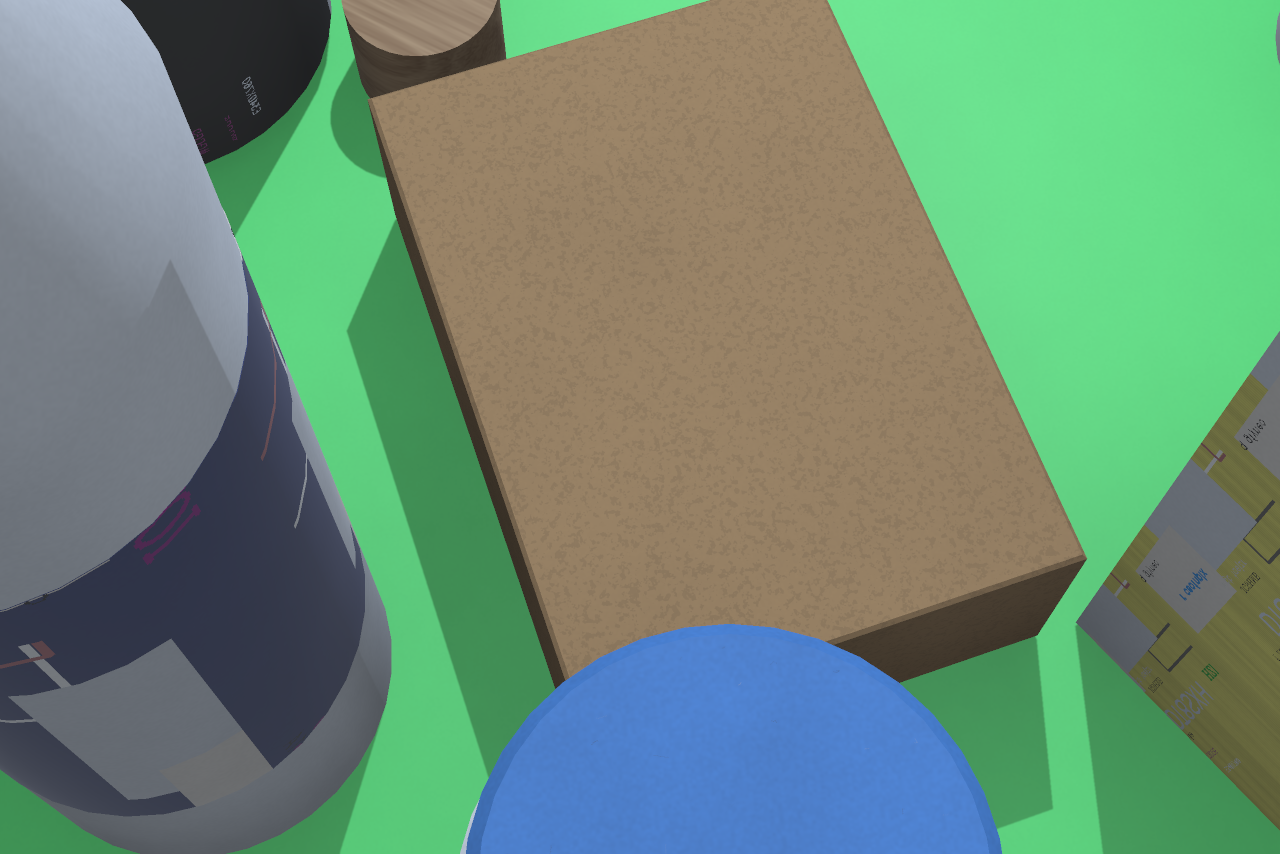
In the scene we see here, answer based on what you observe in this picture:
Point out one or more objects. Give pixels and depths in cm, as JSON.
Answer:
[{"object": "cylinder", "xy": [421, 40], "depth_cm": 40.4}]

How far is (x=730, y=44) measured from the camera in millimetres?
378

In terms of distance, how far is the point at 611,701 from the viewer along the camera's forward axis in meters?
0.24

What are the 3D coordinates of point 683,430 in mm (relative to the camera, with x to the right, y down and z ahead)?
(8, 1, 345)

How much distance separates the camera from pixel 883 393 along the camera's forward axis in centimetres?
34.8

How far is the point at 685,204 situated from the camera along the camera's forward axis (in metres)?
0.36

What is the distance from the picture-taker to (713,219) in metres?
0.36

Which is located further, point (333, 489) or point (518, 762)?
point (333, 489)

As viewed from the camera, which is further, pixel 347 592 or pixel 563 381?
pixel 563 381

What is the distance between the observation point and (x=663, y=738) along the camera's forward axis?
23.9cm

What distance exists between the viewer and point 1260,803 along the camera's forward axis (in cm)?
36.3

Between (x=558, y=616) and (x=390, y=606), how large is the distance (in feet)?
0.20

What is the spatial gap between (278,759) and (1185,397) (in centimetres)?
20.3

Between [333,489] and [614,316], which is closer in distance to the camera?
[333,489]

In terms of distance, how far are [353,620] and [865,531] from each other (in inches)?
3.61

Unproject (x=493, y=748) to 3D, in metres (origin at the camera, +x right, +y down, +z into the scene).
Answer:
(-0.029, 0.063, 0.371)

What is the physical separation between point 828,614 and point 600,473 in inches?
1.90

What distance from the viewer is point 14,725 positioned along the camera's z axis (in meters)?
0.27
